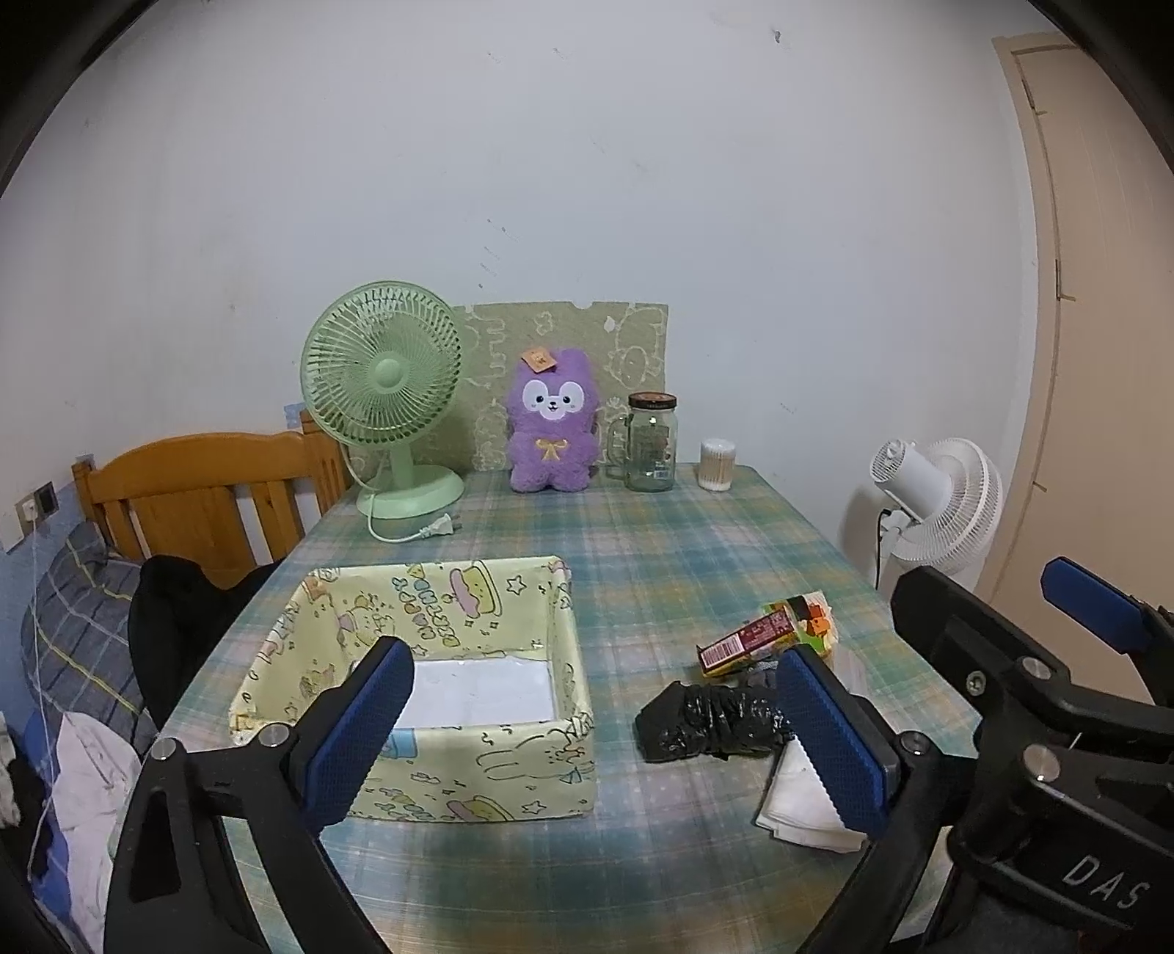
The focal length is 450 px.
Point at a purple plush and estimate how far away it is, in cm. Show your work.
Location: (552, 409)
Endpoints: (511, 420), (594, 419)
Size in pixels = √((594 - 511)² + (420 - 419)²) = 83 px
Physical size ≈ 12.5 cm
Distance = focal length · physical size / size in pixels = 450 · 12.5 / 83 = 67.8 cm
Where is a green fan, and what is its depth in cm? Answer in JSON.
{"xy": [381, 356], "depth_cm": 47.2}
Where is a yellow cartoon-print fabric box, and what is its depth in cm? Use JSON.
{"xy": [483, 607], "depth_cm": 32.2}
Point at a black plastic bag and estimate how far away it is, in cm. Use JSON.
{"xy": [687, 720], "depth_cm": 26.7}
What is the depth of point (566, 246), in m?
0.62
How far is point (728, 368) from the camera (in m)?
0.73
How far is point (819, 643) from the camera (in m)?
0.34
